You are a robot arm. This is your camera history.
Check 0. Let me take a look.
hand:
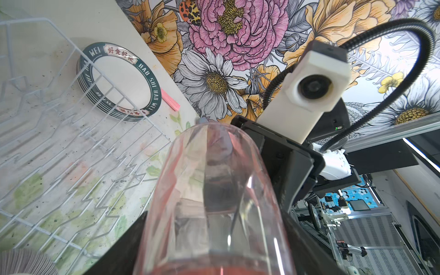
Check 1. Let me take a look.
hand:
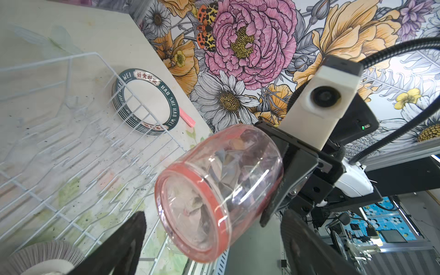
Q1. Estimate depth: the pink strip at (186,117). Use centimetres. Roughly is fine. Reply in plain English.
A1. Approximately 62 centimeters.

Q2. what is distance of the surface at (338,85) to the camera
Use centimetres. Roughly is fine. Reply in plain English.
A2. It's about 12 centimeters away.

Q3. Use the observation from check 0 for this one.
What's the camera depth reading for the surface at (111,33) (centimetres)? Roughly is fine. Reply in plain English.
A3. About 48 centimeters from the camera.

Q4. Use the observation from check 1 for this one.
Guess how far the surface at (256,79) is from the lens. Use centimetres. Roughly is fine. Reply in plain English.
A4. It's about 64 centimeters away.

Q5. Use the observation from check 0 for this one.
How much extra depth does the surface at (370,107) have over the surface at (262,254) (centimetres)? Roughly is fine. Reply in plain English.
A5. My estimate is 52 centimeters.

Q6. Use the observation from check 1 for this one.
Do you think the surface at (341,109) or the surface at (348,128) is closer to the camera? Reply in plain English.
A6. Closer: the surface at (341,109)

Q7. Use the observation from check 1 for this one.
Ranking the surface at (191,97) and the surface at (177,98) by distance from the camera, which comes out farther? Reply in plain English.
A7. The surface at (191,97) is the farther one.

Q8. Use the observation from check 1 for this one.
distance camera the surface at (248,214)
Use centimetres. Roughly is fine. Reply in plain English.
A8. About 11 centimeters from the camera.

